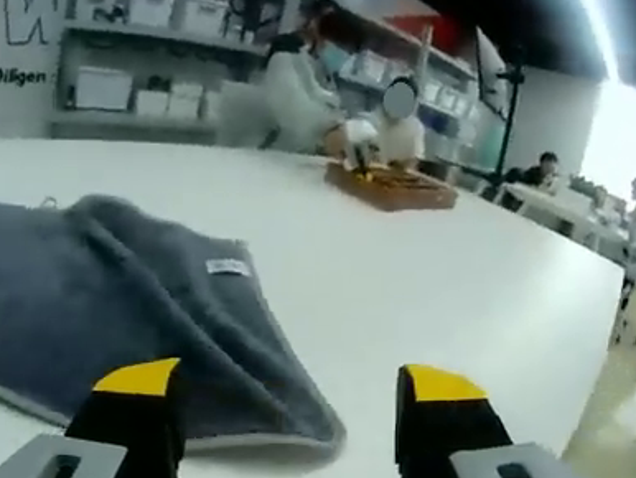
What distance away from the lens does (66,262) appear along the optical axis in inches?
12.03

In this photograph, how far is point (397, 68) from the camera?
2932 mm

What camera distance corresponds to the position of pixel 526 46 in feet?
13.483

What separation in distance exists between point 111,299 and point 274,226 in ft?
1.084

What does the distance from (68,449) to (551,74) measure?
6565mm

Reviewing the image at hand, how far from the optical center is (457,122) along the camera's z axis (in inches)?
166.40

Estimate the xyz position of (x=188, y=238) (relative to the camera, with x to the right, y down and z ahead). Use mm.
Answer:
(-166, 1, 426)

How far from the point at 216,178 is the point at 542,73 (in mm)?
6188

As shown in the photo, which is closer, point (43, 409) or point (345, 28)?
point (43, 409)

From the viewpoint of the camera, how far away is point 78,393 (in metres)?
0.182

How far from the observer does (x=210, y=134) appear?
2738 millimetres

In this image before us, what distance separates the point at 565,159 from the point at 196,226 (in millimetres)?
5825

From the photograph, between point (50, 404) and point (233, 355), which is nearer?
point (50, 404)

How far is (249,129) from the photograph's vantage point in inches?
58.74

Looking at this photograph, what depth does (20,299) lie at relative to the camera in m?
0.229

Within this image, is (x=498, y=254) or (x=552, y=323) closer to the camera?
(x=552, y=323)

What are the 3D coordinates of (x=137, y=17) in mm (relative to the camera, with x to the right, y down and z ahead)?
(-1012, -1262, 1493)

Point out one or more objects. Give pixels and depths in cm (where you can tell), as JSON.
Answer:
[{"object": "towel", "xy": [48, 290], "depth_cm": 25.7}, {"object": "small white label", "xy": [228, 267], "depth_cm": 40.6}, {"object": "wooden tray", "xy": [391, 187]}]
